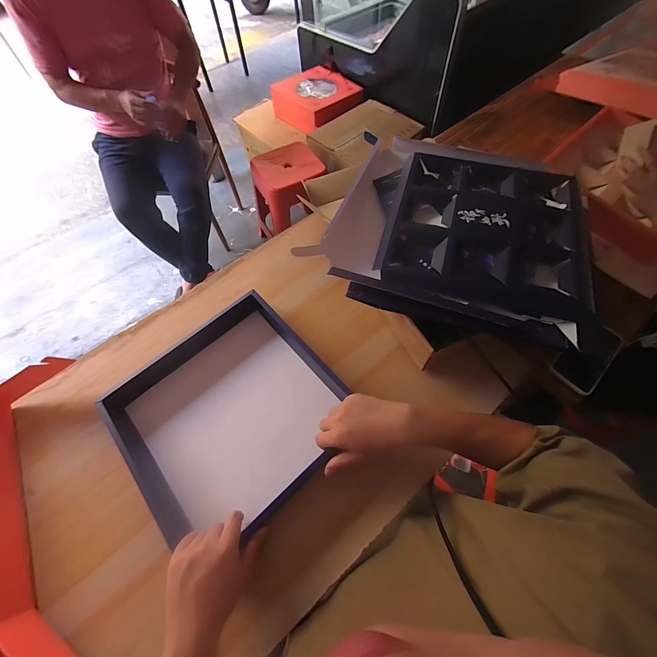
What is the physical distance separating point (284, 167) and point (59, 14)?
894mm

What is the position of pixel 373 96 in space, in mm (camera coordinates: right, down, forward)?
(287, -1492, 1926)

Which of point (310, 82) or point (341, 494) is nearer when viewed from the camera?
point (341, 494)

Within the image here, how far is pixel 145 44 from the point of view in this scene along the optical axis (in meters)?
1.22

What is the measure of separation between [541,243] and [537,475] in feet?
1.28

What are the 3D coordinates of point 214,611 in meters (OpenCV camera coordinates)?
(-0.140, 0.348, 0.368)

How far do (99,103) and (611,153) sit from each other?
176.7 centimetres

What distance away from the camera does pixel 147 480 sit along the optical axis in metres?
0.48

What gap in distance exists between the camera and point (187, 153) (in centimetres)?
133.3

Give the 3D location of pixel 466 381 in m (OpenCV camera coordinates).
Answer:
(0.239, 0.093, 0.518)

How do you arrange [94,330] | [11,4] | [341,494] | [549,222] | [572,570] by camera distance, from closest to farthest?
1. [572,570]
2. [341,494]
3. [549,222]
4. [11,4]
5. [94,330]

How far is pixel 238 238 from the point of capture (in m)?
2.01

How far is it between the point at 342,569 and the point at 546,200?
73.9 cm

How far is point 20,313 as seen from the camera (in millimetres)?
1803

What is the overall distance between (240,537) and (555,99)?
143.8cm

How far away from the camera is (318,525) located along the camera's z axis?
459 mm

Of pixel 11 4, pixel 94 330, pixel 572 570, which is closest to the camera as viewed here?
pixel 572 570

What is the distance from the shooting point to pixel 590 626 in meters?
0.20

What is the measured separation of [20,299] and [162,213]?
3.999ft

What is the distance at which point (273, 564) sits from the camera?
43.4cm

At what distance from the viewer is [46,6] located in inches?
40.49

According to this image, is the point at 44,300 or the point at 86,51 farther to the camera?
the point at 44,300

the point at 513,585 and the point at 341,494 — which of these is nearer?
the point at 513,585
